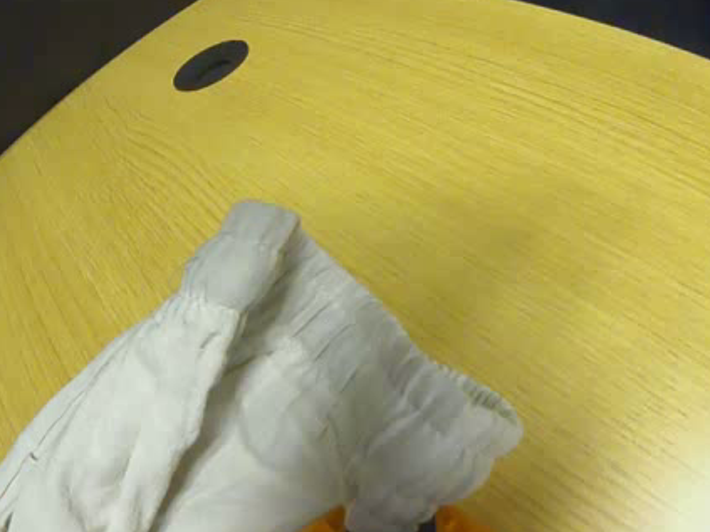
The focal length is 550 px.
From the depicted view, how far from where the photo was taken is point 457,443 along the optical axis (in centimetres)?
12.5

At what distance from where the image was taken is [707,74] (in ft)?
0.648

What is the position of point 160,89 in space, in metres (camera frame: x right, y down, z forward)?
(-0.137, -0.140, 0.340)

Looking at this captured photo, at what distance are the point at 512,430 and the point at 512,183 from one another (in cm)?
11.2

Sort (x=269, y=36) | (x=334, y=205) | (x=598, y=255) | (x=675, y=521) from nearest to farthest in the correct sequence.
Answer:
1. (x=675, y=521)
2. (x=598, y=255)
3. (x=334, y=205)
4. (x=269, y=36)

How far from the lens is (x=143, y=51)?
393mm

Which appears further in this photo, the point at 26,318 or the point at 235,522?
the point at 26,318

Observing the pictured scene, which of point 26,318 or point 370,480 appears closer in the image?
point 370,480

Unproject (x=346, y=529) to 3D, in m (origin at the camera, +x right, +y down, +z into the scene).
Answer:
(-0.003, 0.075, 0.120)

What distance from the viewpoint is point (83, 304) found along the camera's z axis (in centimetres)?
23.2

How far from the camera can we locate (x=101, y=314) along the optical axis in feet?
0.736

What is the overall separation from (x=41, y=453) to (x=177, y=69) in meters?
0.302

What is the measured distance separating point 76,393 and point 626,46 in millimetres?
305

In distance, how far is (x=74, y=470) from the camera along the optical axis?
157 mm

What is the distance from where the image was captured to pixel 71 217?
0.915 feet

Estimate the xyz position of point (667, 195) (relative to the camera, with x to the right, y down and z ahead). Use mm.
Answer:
(113, -30, 170)

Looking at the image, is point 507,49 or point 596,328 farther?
point 507,49

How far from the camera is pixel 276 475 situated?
13.8 cm

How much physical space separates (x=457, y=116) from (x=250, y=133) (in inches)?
4.22

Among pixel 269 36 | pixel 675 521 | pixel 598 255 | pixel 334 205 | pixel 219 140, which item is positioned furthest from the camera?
pixel 269 36

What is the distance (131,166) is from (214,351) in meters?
0.180

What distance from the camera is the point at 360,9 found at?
0.326 m

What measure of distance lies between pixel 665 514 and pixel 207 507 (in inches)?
5.10
